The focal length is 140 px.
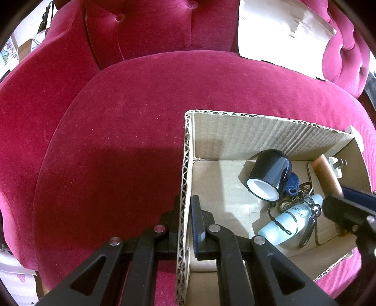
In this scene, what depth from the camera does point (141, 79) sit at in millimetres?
234

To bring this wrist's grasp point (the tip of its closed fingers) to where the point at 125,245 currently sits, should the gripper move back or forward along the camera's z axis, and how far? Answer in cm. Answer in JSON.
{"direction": "back", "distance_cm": 6.5}

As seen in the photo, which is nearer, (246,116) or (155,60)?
(246,116)

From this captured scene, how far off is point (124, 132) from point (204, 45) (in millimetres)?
281

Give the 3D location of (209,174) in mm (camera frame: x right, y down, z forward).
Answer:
(22, 16, 140)

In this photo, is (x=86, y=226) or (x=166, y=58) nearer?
(x=86, y=226)

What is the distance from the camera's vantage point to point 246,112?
190 millimetres

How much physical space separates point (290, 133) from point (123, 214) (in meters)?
0.18

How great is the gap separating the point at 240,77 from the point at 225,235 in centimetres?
26.4

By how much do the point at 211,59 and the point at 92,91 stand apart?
266 mm

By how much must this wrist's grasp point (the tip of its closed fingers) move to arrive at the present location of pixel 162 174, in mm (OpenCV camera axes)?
(-26, -17, 23)

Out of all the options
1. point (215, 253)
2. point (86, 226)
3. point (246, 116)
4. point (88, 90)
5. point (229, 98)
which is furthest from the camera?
point (88, 90)

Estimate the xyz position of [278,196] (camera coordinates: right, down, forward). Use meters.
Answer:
(0.079, 0.033, 0.104)

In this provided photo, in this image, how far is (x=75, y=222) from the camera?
130 millimetres

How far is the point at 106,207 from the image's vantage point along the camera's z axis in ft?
0.46

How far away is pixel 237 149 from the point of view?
129 mm

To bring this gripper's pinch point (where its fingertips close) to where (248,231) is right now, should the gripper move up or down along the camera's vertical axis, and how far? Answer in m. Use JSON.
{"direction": "down", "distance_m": 0.034}

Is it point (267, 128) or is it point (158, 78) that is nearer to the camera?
point (267, 128)

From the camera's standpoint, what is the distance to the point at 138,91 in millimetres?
215

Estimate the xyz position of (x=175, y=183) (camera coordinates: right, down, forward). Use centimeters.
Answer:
(-1.3, 2.6, 14.9)

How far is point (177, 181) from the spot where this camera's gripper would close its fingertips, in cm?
2.5

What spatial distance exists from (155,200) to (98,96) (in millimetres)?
232

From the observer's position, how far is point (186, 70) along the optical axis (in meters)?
0.24

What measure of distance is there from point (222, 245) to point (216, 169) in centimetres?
8.6

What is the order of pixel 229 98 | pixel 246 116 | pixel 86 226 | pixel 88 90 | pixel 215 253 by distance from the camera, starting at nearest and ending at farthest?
pixel 215 253 < pixel 246 116 < pixel 86 226 < pixel 229 98 < pixel 88 90

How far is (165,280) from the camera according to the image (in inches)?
3.95

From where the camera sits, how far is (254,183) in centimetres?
11.5
